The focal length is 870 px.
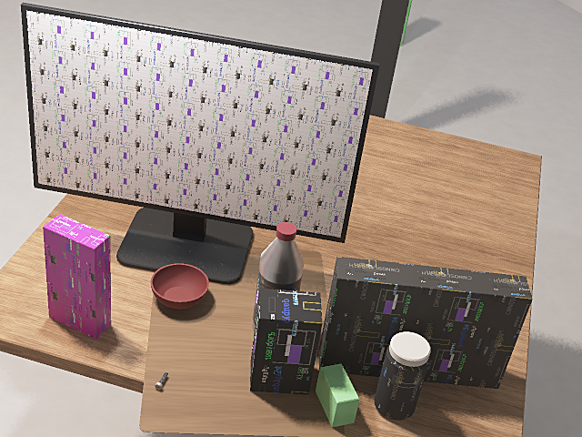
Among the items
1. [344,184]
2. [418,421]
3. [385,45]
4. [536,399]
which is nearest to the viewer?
[418,421]

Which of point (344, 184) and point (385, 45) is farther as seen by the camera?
point (385, 45)

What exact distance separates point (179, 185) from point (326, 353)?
1.276 feet

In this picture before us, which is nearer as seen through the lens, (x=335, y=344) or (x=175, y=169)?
(x=335, y=344)

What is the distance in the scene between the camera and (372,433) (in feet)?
4.16

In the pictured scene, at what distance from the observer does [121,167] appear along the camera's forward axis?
4.834 feet

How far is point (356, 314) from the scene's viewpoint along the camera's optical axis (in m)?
1.28

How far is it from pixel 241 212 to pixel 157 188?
149 mm

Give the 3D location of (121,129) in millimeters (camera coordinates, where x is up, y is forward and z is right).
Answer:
(146, 1428, -279)

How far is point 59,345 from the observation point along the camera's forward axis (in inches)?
52.50

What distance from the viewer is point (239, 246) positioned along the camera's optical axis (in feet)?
5.12

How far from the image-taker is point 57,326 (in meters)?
1.36

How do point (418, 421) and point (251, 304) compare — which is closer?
point (418, 421)

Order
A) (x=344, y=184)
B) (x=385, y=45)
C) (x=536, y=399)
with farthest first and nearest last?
1. (x=385, y=45)
2. (x=536, y=399)
3. (x=344, y=184)

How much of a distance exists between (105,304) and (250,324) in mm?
236

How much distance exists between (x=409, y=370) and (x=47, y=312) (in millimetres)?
583

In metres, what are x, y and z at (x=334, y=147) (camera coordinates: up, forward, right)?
(0.113, 1.392, 0.069)

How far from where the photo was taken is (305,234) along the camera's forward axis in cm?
150.2

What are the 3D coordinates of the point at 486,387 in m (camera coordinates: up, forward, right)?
(-0.265, 1.365, 0.307)

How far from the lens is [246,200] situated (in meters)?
1.48

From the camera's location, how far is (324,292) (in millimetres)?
1502

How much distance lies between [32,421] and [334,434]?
1.01 metres

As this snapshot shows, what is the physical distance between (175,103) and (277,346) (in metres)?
0.43
